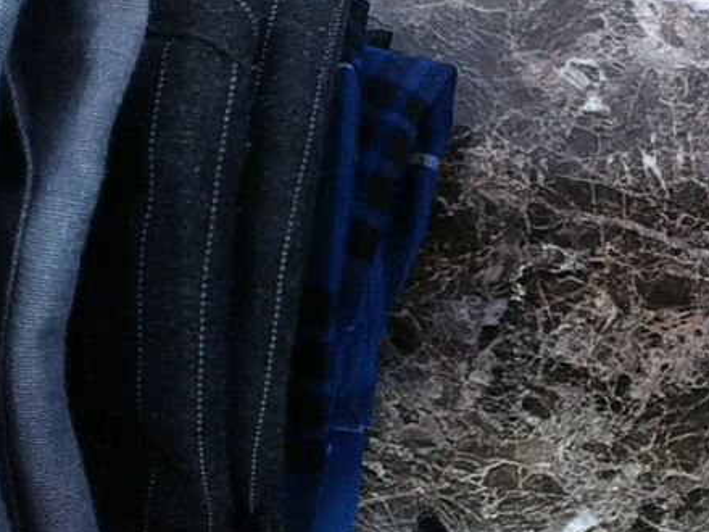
What's the camera's distance to pixel 248,224 in inches? Answer: 3 in
Determine whether pixel 669,207 is positioned at a distance of less than 9.3 in from the camera. Return a boolean. Answer: True
Which one is deeper in the image, pixel 451,295 or pixel 303,326? Answer: Pixel 451,295
Can you tell if pixel 371,353 is closer to the camera than pixel 134,20? Return a boolean. Answer: False
